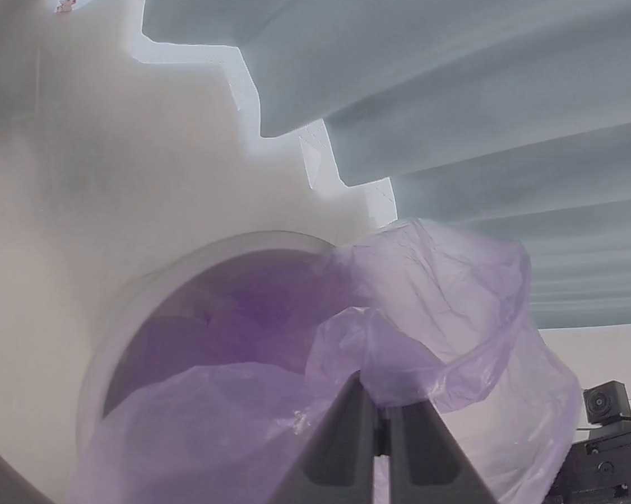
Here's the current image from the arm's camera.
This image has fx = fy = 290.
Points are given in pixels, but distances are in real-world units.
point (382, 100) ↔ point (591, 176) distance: 14.8 inches
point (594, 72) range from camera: 7.5 inches
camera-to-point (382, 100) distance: 15.1 inches
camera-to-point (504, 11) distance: 5.9 inches
